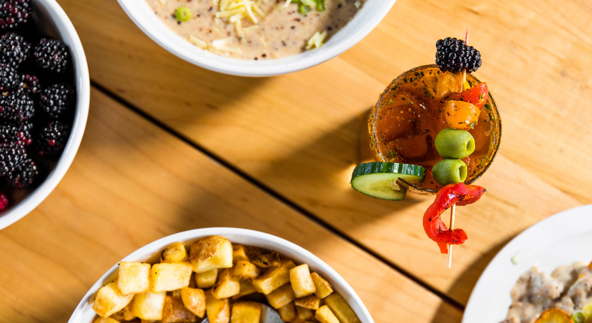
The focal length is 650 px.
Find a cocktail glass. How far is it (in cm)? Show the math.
Position in the image: (390, 154)
Edges: (368, 124), (499, 140)
Size in pixels = sqrt((499 - 368)^2 + (140 - 124)^2) = 132 px
Actual size ≈ 8.2 cm
Distance = focal length * actual size / size in pixels = 650 * 8.2 / 132 = 40.4 cm
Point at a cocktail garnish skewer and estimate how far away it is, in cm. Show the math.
Position in the image: (453, 206)
Edges: (448, 266), (467, 27)
Size in pixels = sqrt((467 - 448)^2 + (266 - 27)^2) = 240 px
Actual size ≈ 14.5 cm
Distance = focal length * actual size / size in pixels = 650 * 14.5 / 240 = 39.3 cm
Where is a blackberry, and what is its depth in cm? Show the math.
Position in the image: (456, 55)
Edges: (435, 48), (480, 63)
Size in pixels = sqrt((480 - 435)^2 + (63 - 48)^2) = 47 px
Actual size ≈ 2.7 cm
Distance = focal length * actual size / size in pixels = 650 * 2.7 / 47 = 37.3 cm
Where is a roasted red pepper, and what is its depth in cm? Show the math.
Position in the image: (443, 205)
Edges: (434, 241), (464, 183)
Size in pixels = sqrt((464 - 434)^2 + (241 - 183)^2) = 65 px
Actual size ≈ 3.8 cm
Distance = focal length * actual size / size in pixels = 650 * 3.8 / 65 = 38.0 cm
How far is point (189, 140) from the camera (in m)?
0.46
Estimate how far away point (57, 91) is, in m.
0.41
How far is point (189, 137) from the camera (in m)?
0.45
